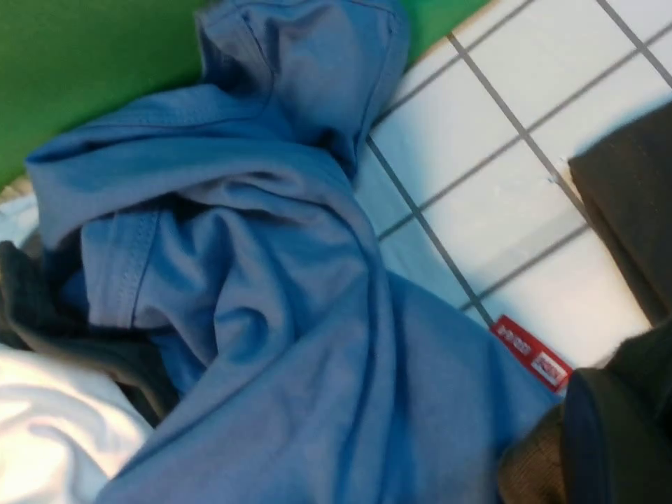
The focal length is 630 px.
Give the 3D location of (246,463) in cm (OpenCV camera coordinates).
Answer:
(-2.6, 6.1, 18.5)

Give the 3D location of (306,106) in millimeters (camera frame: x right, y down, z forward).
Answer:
(-10, -52, 227)

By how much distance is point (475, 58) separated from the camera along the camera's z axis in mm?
228

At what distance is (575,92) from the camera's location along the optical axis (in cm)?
21.3

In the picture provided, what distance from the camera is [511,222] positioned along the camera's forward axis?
21.6 centimetres

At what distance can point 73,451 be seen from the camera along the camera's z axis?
0.196 m

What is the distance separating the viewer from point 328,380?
0.624ft

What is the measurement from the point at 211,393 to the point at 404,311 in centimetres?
6.7

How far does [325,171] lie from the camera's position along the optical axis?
0.209 metres

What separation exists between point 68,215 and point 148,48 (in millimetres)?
62

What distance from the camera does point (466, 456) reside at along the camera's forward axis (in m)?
0.191

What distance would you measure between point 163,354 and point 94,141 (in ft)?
0.244

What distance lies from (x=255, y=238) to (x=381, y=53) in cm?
7.9

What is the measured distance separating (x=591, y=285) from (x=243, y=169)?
119 millimetres

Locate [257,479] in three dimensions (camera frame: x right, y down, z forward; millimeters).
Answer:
(-23, 66, 185)

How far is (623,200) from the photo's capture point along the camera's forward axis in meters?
0.201

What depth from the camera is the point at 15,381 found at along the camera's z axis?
20.3 centimetres

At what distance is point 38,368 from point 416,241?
0.130m
